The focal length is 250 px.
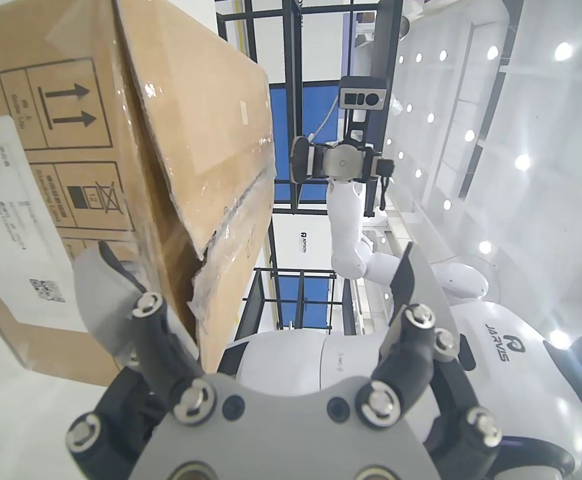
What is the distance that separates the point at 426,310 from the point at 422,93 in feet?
23.49

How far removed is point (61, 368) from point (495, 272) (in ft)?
18.01

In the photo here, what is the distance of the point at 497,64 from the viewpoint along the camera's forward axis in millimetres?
3810

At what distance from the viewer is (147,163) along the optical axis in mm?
103

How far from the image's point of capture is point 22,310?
0.15 m

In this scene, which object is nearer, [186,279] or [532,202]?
[186,279]

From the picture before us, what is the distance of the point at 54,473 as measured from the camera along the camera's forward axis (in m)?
0.21

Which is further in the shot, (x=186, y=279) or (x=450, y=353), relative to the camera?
(x=186, y=279)

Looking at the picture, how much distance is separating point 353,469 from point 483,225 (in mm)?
5559

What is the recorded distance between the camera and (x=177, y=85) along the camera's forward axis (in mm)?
111

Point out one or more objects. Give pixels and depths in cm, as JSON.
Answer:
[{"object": "box", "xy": [125, 164], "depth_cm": 9.8}]

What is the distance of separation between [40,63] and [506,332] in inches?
24.18

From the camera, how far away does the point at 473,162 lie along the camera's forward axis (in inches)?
178.18

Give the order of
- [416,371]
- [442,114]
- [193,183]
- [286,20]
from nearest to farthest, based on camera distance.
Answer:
[416,371] → [193,183] → [286,20] → [442,114]

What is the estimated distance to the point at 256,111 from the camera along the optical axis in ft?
0.87

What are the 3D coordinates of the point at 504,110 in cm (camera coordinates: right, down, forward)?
(351.8, -212.6, 384.4)

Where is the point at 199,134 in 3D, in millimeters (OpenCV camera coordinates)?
(-50, -59, 133)

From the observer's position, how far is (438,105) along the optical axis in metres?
5.15
